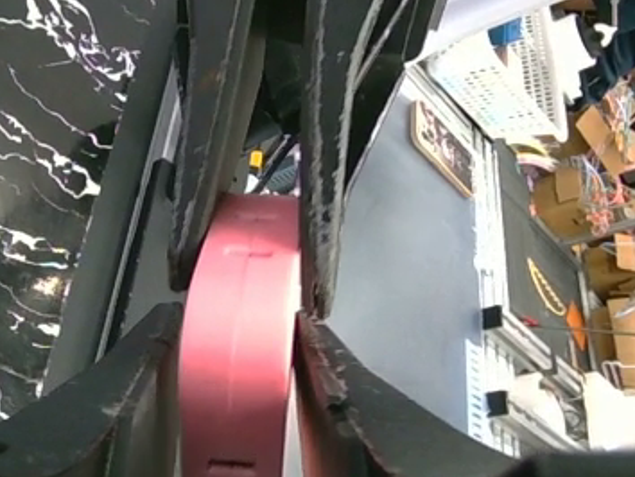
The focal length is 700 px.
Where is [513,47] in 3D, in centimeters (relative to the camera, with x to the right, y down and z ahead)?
(31.6, -31.1, 116.7)

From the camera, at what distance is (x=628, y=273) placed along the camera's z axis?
4005 millimetres

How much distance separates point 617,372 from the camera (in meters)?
3.689

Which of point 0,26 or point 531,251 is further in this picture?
point 531,251

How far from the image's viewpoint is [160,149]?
1.732 ft

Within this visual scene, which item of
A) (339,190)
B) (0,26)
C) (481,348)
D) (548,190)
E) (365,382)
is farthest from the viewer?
(548,190)

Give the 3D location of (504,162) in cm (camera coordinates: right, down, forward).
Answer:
(98.7, -40.7, 383.2)

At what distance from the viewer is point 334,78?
0.118 m

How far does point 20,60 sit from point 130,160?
0.102 m

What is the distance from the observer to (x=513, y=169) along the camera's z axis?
390.2cm

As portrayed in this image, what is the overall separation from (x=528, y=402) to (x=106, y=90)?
648 mm

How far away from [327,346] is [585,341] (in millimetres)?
4132

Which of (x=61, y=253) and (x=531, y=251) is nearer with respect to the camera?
(x=61, y=253)

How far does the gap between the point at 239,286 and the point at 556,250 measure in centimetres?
418.4

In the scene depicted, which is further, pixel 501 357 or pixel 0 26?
pixel 501 357

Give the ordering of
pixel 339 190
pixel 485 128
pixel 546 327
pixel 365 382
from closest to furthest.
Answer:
1. pixel 365 382
2. pixel 339 190
3. pixel 485 128
4. pixel 546 327

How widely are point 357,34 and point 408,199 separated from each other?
72.6 cm

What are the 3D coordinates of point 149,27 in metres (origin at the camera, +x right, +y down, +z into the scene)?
(-0.137, -0.172, 0.558)

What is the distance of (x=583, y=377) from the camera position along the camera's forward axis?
1.063 m

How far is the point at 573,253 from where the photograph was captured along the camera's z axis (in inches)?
168.70

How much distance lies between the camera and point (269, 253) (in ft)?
0.379

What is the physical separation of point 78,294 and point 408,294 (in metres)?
0.421

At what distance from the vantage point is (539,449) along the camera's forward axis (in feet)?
2.961
